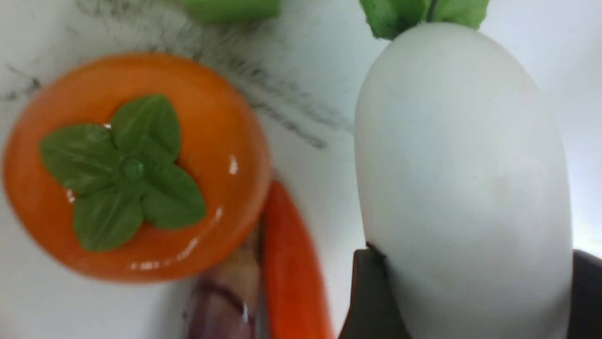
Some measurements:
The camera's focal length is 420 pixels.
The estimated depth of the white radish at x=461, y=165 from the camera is 9.7 centimeters.
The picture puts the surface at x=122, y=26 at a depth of 18.5 centimeters.
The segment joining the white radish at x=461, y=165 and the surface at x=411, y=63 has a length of 3.0 centimeters.
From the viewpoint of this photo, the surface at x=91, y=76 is 13.3 centimeters away.
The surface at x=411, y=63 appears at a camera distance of 10.9 centimeters.
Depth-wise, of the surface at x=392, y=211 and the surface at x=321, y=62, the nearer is the surface at x=392, y=211.
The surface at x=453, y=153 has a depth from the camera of 9.8 centimeters.
